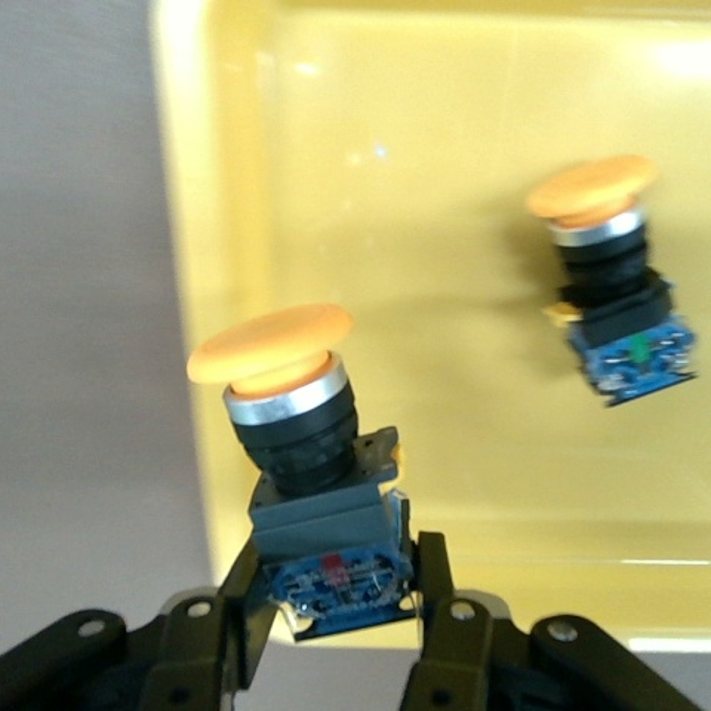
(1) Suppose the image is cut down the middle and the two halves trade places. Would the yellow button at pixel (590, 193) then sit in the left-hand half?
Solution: yes
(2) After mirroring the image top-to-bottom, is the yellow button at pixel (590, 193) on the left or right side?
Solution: right
